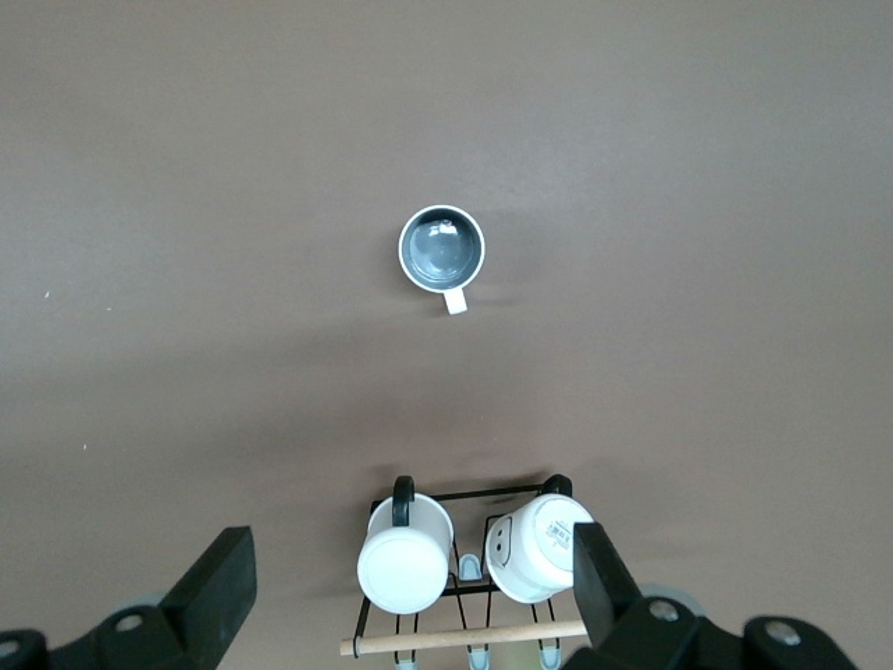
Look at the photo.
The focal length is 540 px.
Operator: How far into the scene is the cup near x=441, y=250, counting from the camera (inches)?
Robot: Around 23 in
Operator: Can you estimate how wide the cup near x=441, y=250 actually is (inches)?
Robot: Around 3 in
